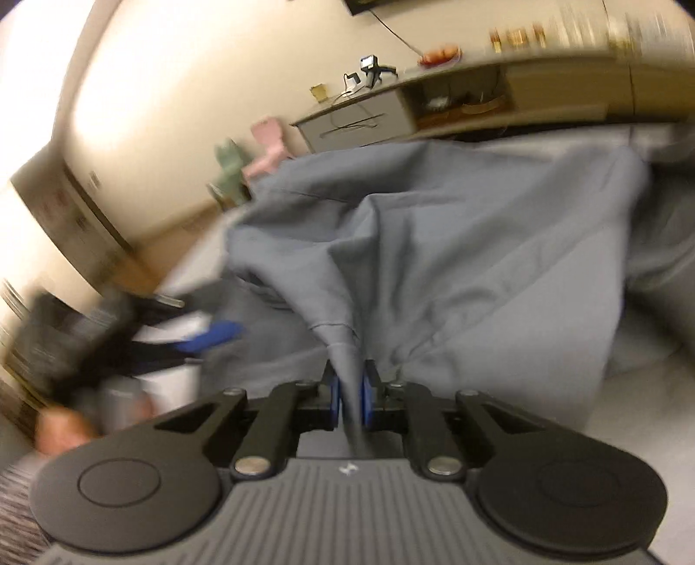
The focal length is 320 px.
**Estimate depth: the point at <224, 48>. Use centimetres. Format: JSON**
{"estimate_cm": 168.6}

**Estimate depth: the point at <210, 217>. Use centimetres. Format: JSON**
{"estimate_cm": 317.8}

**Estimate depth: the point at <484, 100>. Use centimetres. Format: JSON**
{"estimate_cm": 135.4}

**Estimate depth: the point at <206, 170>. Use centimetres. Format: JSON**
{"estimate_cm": 278.1}

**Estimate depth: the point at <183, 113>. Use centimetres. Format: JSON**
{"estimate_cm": 227.8}

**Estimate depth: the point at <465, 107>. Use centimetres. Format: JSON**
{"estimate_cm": 135.0}

